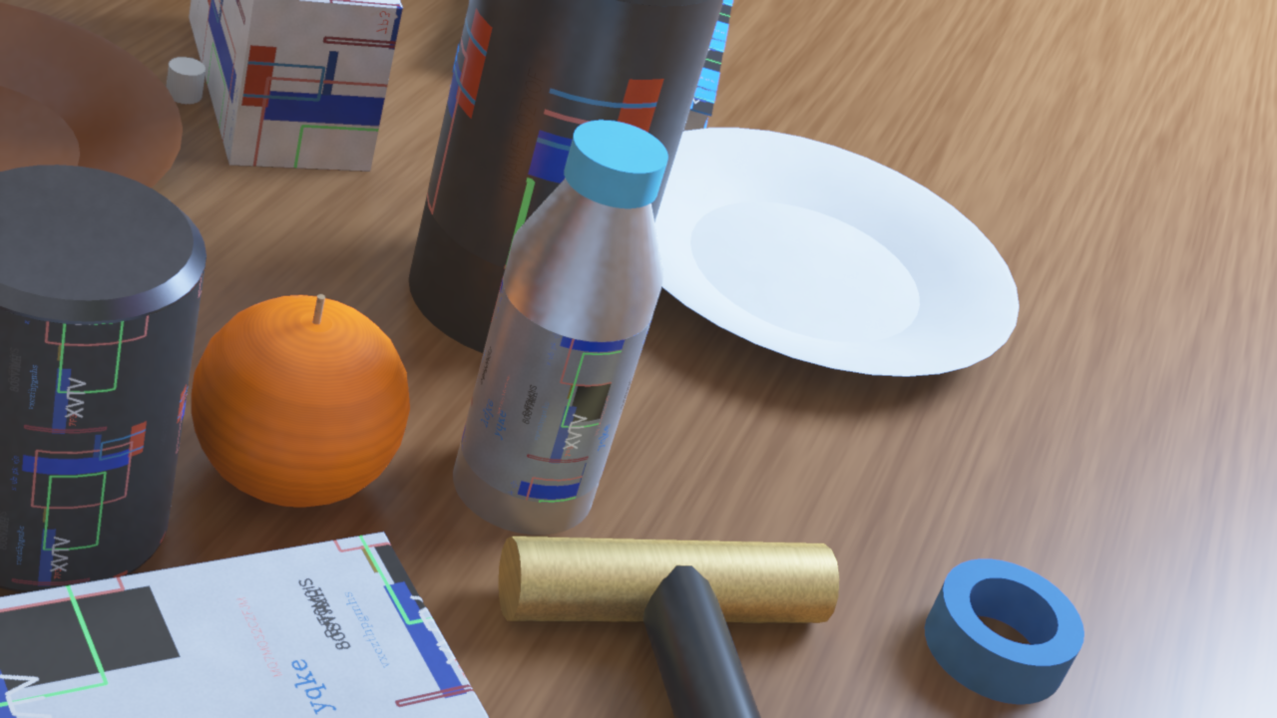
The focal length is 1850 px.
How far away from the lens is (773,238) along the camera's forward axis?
0.820 metres

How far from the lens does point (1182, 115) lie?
1055mm

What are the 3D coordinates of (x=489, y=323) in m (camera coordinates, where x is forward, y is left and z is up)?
(0.696, 0.056, 0.013)

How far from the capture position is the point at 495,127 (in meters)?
0.654

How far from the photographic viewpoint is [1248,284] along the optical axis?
90.9 cm

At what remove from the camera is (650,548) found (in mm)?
598

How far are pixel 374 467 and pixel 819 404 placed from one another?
21.2 centimetres

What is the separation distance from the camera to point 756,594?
1.982 feet

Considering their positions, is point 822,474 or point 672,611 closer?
point 672,611

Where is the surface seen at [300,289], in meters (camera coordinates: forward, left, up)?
(0.707, 0.129, 0.027)

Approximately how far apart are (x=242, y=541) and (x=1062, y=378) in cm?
37.4

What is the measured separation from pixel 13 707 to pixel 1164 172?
2.354 feet

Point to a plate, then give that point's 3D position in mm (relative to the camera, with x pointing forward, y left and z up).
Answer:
(828, 256), at (819, -84, 45)

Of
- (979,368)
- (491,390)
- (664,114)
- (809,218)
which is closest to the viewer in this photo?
(491,390)

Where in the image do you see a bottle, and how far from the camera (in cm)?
[566,337], 58.0 cm

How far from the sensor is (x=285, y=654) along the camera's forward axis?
0.482 meters

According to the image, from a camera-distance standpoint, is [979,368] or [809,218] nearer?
[979,368]

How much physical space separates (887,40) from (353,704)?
2.148ft

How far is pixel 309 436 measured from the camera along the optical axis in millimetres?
571
